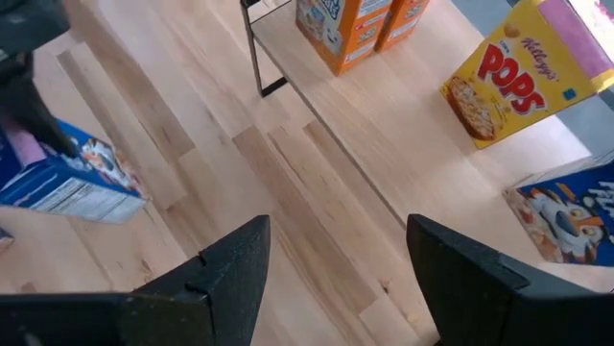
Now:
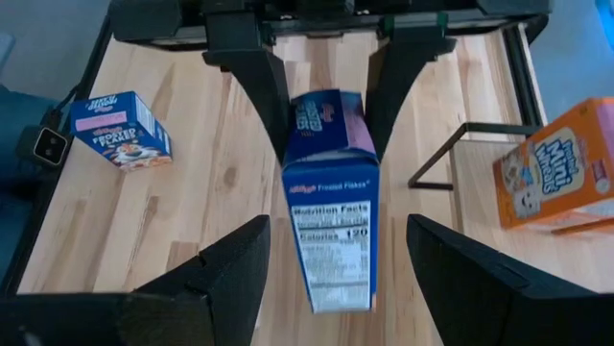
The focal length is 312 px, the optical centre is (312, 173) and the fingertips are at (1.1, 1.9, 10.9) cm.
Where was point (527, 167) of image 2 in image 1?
[313, 7]
